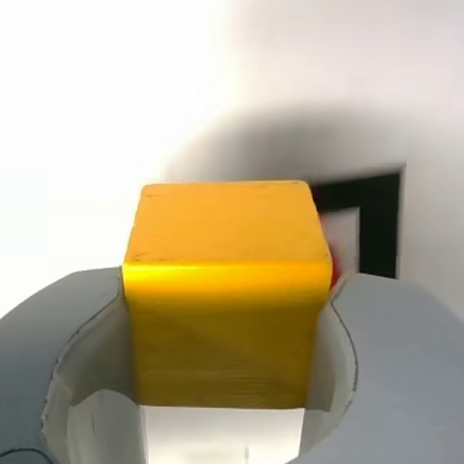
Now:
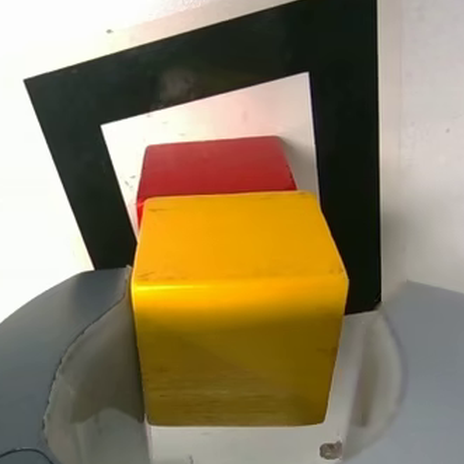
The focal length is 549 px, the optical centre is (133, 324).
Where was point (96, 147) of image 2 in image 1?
hidden
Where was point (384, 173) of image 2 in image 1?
[399, 270]
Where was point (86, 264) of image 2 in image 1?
hidden
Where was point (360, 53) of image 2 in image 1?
[389, 203]
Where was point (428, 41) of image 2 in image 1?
[431, 199]
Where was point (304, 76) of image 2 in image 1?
[353, 213]
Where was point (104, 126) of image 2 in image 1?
hidden
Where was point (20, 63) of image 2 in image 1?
hidden
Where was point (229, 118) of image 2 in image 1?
hidden
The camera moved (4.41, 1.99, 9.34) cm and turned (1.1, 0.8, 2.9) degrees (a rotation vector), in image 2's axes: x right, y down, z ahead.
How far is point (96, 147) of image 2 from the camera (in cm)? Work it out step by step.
Same point in image 1: hidden, so can't triangulate
Depth by eye ≈ 17.0 cm
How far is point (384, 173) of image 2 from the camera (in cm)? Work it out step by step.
Same point in image 1: (399, 270)
Lens distortion: small
Corrected for the turn = (399, 270) rotated by (-1.1, -0.8, -2.9) degrees = (386, 268)
Disparity in y = 268 - 173 = 95 px
Pixels from centre = 268 - 324 = -56 px
Depth = (focal length * move down - pixels from centre * move ahead) / disparity = (549 * 1.99 - (-56) * 9.34) / 95 = (1092.51 - (-523.04)) / 95 = 1615.55 / 95 = 17.0 cm
